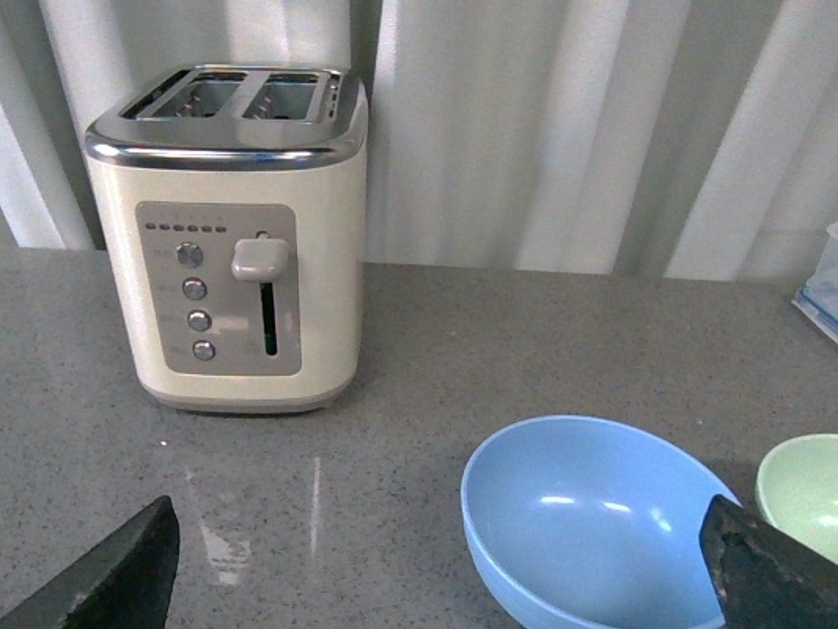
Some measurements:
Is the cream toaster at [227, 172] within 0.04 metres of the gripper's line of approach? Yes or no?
no
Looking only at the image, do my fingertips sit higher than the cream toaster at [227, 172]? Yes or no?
No.
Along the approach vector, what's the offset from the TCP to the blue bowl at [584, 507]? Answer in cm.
The blue bowl at [584, 507] is 19.1 centimetres ahead.
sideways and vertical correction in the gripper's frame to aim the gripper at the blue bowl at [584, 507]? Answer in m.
It's 0.108 metres right and 0.163 metres down in the gripper's frame.
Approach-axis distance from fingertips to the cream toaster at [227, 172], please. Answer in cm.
About 25.6 centimetres along the axis.
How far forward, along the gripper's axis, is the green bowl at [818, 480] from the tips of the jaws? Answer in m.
Still 0.195 metres.
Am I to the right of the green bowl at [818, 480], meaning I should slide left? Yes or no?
no
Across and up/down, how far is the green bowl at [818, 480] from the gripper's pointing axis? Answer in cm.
It's 23.7 centimetres right and 14.8 centimetres down.
